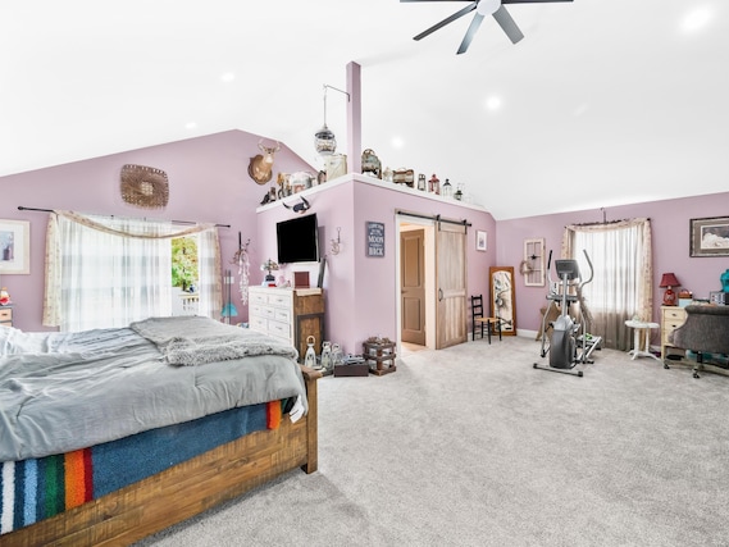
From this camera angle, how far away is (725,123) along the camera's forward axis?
356 centimetres

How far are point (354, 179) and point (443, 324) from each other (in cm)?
255

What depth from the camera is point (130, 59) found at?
2.58 m

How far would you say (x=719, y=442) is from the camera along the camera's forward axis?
234 centimetres

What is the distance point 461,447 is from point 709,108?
13.5ft

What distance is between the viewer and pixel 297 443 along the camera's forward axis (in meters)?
1.98

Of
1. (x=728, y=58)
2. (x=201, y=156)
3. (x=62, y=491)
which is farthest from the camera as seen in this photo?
(x=201, y=156)

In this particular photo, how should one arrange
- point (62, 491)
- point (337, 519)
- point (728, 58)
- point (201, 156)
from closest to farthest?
point (62, 491)
point (337, 519)
point (728, 58)
point (201, 156)

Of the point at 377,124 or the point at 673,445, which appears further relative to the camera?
the point at 377,124

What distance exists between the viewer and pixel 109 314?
15.6ft

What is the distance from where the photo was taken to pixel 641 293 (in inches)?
194

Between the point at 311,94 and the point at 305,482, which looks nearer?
the point at 305,482

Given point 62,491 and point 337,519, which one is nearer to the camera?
point 62,491

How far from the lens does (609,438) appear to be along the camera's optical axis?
242cm

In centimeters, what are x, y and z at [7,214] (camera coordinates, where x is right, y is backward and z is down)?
(-415, -413, -69)

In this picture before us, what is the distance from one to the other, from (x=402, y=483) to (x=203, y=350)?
129 cm

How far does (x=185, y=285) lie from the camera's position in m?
6.64

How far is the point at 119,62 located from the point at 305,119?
324cm

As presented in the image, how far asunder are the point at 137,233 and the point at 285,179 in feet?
7.24

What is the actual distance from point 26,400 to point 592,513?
2.50 metres

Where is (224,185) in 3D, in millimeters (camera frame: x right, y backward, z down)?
(-2289, -5792, -1453)

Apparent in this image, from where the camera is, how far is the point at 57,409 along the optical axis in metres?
1.30

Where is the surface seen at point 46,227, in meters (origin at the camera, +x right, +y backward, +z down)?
(-3.90, -4.37, -0.57)
